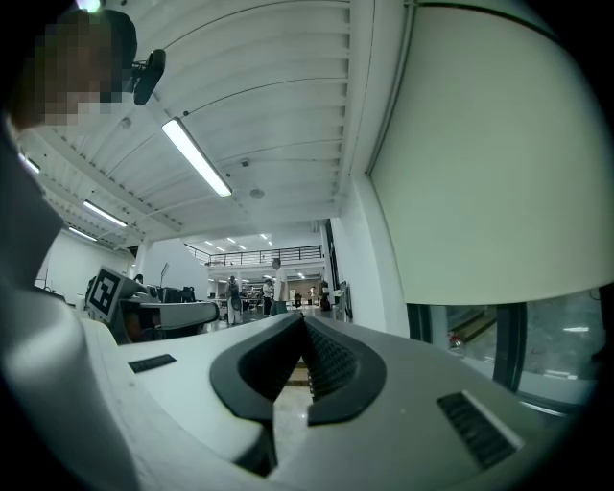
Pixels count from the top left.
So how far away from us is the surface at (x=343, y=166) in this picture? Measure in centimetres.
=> around 161.2cm
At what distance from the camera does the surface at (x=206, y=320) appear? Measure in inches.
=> around 5.9in
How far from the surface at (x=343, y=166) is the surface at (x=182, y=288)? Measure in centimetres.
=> around 521.9cm
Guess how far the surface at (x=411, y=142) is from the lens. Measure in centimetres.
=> around 75.0cm
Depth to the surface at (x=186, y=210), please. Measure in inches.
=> around 93.9in
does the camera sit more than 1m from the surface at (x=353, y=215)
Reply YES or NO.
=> YES
